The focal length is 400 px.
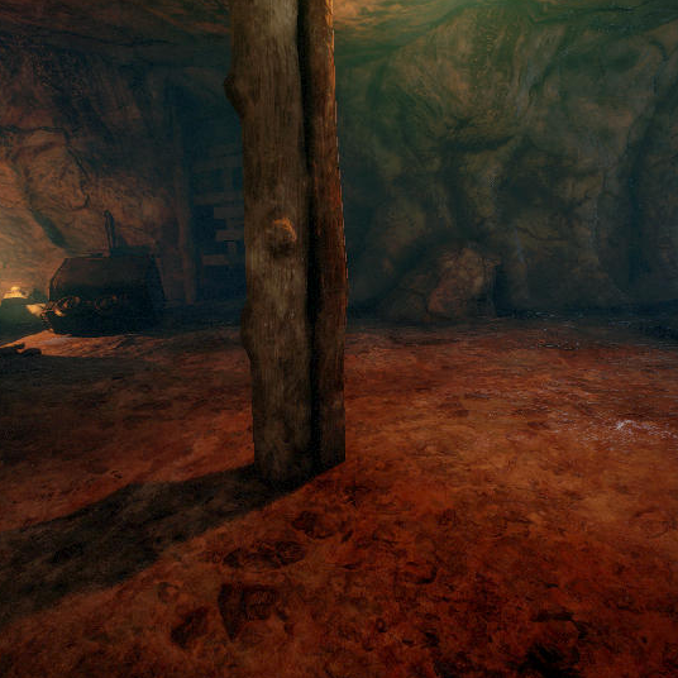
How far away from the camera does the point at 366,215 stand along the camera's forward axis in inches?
365

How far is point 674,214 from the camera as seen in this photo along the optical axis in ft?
29.1

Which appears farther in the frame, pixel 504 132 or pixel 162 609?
pixel 504 132

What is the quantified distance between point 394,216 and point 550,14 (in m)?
3.95

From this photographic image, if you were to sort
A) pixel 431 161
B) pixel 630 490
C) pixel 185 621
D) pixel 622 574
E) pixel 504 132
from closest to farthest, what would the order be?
pixel 185 621 < pixel 622 574 < pixel 630 490 < pixel 504 132 < pixel 431 161

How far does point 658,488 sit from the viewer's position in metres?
2.04

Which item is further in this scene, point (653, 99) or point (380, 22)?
point (653, 99)

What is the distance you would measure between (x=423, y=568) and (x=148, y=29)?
334 inches

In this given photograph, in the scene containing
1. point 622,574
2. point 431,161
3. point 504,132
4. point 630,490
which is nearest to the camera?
point 622,574

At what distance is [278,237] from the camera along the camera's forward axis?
1.96 meters

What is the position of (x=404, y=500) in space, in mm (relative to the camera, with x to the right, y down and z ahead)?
(332, 826, 2152)

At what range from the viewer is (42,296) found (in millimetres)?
7942

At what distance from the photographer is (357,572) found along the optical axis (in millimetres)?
1704

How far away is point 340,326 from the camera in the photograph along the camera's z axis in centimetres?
234

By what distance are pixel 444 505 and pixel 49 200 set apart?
35.7 feet

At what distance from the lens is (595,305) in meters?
8.07

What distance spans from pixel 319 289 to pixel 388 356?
2.63 meters

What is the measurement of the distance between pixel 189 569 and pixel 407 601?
901 mm

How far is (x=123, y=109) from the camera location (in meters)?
8.46

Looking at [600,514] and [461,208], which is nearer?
[600,514]

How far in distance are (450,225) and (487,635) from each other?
799 cm

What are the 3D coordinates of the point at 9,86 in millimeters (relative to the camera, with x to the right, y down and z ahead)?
(-6310, -4838, 7280)

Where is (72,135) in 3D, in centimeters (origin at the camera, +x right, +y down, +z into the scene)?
(-595, -455, 860)
